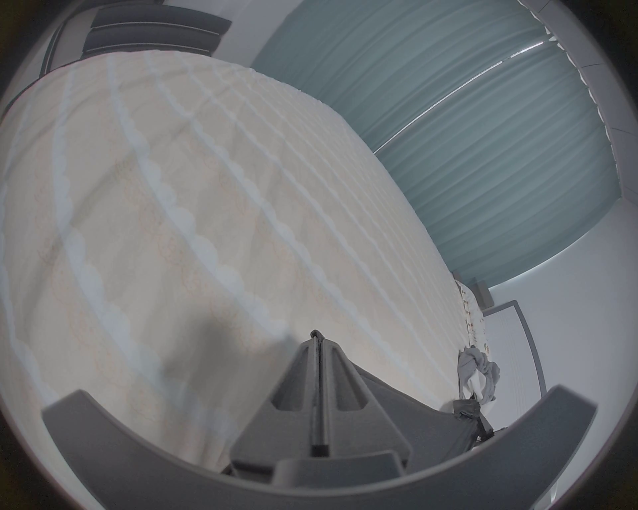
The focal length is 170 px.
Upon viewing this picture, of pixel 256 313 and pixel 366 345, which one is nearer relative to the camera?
pixel 256 313

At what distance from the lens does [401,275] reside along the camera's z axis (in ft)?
1.136

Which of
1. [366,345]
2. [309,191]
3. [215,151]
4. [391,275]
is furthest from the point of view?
[391,275]

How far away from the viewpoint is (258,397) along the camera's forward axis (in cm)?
9.3

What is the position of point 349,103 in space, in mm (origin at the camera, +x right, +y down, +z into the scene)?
(258, -1236, 1102)

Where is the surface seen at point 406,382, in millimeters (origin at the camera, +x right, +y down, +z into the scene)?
(134, 193, 205)

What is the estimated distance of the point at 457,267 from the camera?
4.634ft

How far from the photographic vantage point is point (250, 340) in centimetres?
11.0

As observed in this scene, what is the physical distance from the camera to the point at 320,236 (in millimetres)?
214

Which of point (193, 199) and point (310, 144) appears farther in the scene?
point (310, 144)

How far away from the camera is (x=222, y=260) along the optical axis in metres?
0.121

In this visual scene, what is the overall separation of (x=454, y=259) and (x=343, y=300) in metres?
1.766

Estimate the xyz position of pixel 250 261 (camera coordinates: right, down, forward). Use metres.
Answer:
(-0.056, 0.005, 0.136)

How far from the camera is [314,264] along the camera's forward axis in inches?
7.29

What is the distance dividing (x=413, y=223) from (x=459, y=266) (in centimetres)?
117.4

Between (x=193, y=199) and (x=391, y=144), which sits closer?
(x=193, y=199)

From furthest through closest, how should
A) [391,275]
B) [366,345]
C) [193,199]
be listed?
[391,275] > [366,345] > [193,199]

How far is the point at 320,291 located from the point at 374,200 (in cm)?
36.2

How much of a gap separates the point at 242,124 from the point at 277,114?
14.4cm

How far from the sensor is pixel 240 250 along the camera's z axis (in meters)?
0.134

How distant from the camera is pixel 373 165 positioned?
28.68 inches

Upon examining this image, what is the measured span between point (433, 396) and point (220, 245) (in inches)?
17.40

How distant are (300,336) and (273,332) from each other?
26 mm
